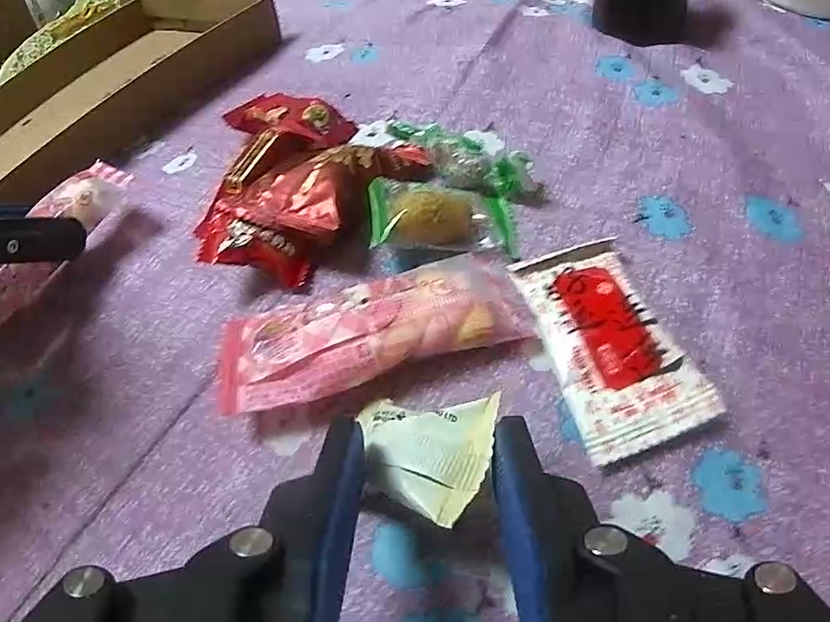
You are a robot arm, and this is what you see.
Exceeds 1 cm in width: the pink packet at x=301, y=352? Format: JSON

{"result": true}

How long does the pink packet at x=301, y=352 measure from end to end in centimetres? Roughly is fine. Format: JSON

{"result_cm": 9}

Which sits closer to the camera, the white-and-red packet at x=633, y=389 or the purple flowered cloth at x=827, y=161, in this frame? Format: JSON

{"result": "white-and-red packet"}

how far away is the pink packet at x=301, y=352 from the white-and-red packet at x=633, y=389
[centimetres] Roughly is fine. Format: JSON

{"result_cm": 10}

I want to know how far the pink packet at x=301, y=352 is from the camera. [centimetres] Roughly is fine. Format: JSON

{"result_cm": 16}

